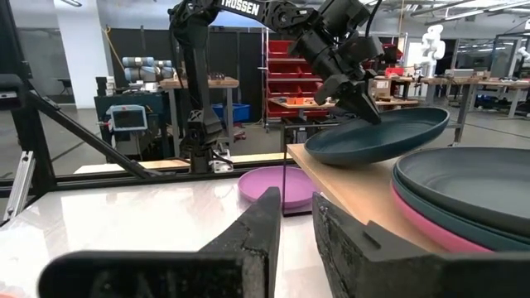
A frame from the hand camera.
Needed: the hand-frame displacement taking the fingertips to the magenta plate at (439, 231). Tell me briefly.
Should be 10.5 centimetres right, 5.7 centimetres down and 5.1 centimetres forward.
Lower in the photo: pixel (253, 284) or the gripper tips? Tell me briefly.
Pixel (253, 284) is lower in the photo.
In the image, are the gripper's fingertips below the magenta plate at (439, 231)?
No.
